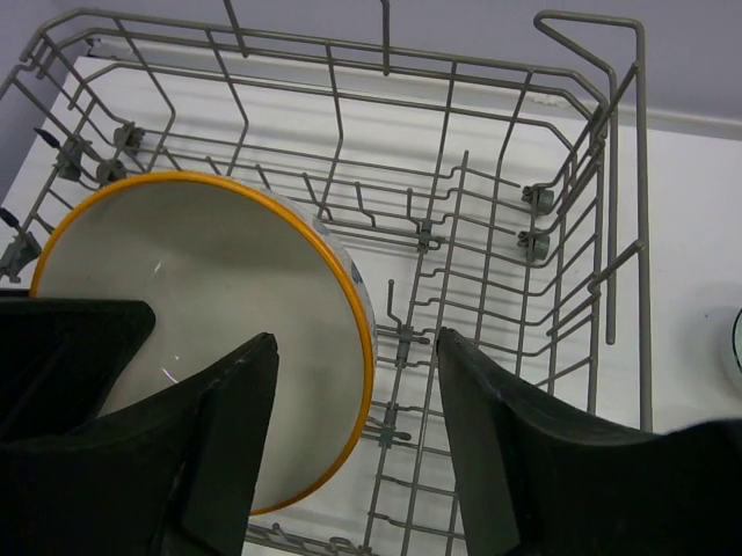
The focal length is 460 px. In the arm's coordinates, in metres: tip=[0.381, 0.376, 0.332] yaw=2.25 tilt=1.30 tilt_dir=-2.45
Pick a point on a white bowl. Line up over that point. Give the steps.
White bowl: pixel (230, 263)
Where the gripper would land: (359, 347)
Offset right in the picture ≈ -0.047 m
Offset up in the picture ≈ 0.032 m
Picture right, in the arm's axes = (cos(yaw), sin(yaw)) = (cos(2.25), sin(2.25)) = (-0.628, 0.778)
Picture up, in the arm's axes = (-sin(yaw), cos(yaw)) = (-0.778, -0.628)
Move = offset right · picture right + offset up · picture up = -0.047 · (-0.628, 0.778) + 0.032 · (-0.778, -0.628) = (0.005, -0.057) m
Target = tip + move = (0.381, 0.376) + (0.005, -0.057) = (0.386, 0.319) m
Distance to move = √(0.005² + (-0.057)²) = 0.057 m
Lined up before moving (within 0.02 m)? 0.057 ≥ 0.02, so no
